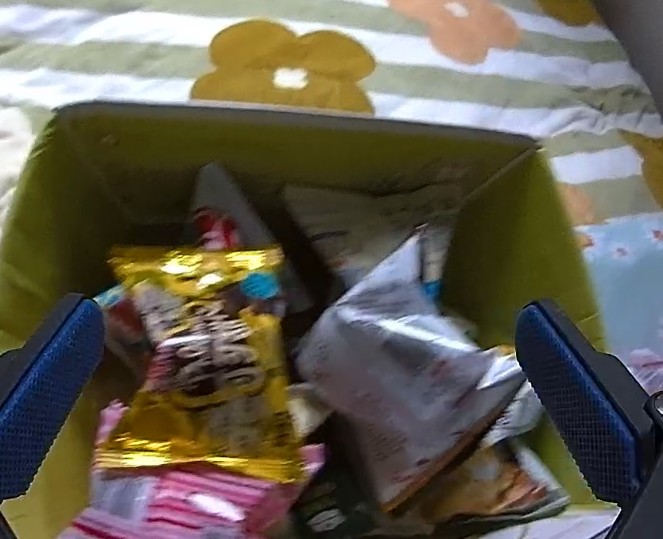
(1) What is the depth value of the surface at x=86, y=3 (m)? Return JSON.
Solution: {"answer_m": 0.626}
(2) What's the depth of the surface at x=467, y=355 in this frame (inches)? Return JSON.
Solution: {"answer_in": 8.7}
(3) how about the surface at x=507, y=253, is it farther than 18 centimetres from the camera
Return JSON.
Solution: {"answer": true}
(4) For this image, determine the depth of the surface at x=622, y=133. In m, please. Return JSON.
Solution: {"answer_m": 0.784}
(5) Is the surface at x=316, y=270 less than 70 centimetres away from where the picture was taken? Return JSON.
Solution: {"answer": true}
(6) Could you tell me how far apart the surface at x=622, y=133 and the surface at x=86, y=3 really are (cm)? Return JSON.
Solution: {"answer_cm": 98.0}
